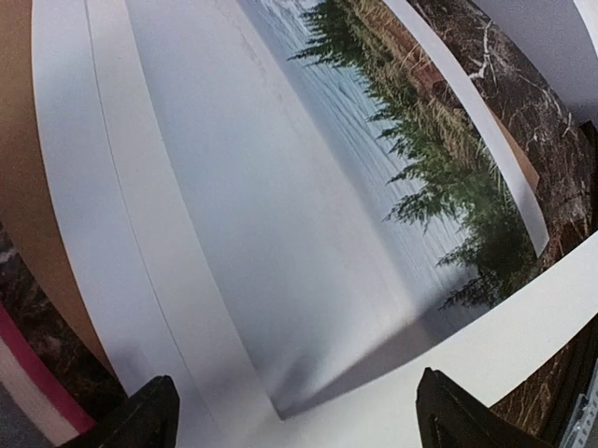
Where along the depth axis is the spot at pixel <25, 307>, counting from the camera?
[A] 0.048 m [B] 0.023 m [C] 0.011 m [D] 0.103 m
[D] 0.103 m
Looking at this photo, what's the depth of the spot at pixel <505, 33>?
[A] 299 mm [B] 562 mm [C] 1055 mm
[A] 299 mm
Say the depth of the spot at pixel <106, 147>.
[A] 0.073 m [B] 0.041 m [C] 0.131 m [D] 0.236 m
[C] 0.131 m
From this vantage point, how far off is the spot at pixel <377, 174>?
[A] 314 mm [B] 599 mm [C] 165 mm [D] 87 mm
[C] 165 mm
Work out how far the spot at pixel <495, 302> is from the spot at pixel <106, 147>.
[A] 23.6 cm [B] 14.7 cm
[A] 23.6 cm
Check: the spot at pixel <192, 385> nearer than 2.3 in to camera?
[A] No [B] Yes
[A] No
